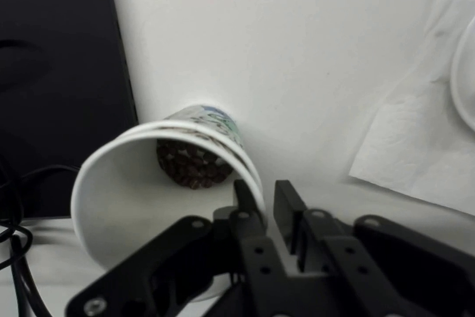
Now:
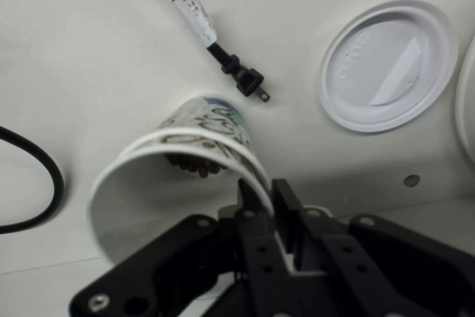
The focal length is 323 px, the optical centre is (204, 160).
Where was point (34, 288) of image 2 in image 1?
out of view
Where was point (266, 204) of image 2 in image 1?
on the gripper
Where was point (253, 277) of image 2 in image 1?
on the gripper
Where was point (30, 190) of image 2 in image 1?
out of view
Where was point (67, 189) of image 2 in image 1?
out of view
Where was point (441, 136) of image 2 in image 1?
out of view
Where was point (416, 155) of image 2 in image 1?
out of view
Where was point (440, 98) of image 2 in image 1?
out of view
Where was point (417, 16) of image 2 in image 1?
out of view
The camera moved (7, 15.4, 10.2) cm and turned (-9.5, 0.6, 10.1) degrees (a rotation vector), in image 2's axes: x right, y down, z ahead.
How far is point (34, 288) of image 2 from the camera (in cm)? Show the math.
In image 1: out of view, so can't triangulate
Depth ≈ 34.7 cm
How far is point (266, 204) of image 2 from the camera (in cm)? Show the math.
In image 1: it moves with the camera, so can't triangulate
Depth ≈ 14.5 cm
